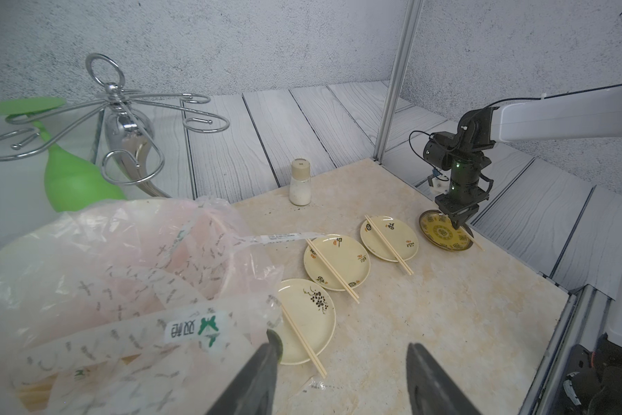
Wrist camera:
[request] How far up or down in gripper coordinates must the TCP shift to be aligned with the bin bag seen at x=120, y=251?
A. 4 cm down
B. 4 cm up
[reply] A. 4 cm down
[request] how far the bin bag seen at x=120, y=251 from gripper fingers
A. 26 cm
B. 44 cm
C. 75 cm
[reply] A. 26 cm
